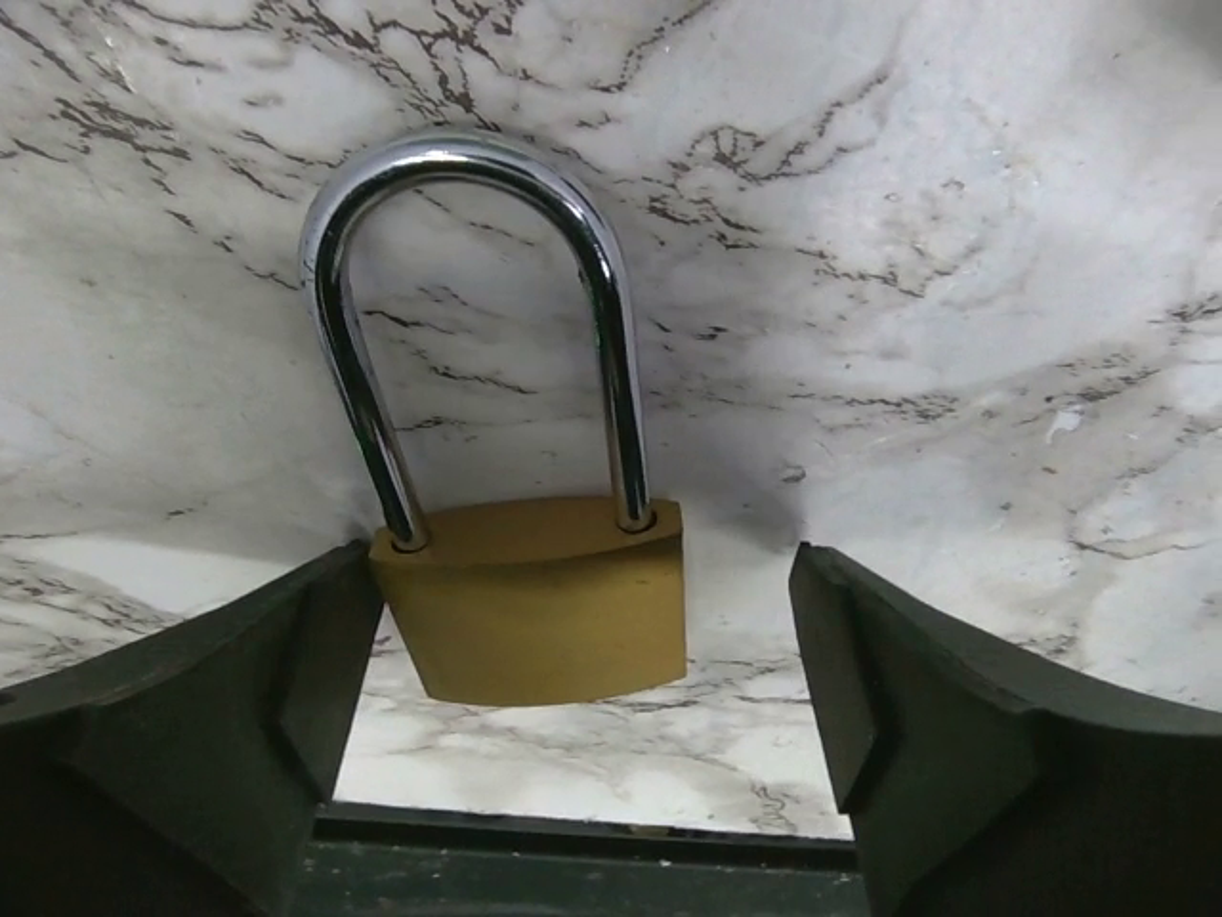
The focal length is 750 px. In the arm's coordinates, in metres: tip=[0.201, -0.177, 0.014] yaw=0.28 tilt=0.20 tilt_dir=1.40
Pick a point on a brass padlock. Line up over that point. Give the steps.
Brass padlock: at (527, 600)
Spot straight below the gripper: (583, 562)
Offset right in the picture: about -0.011 m
Offset up in the picture: about 0.003 m
Picture right, in the arm's axes = (cos(yaw), sin(yaw)) = (cos(0.28), sin(0.28)) = (0.961, 0.276)
Picture up, in the arm's axes = (-sin(yaw), cos(yaw)) = (-0.276, 0.961)
Move = offset right * picture right + offset up * picture up = -0.011 * (0.961, 0.276) + 0.003 * (-0.276, 0.961) = (-0.011, 0.000) m
Target = tip + move = (0.201, -0.177) + (-0.011, 0.000) = (0.190, -0.177) m
Distance to move = sqrt((-0.011)^2 + 0.000^2) = 0.011 m
Lined up before the move (within 0.02 m)? 0.011 < 0.02, so yes
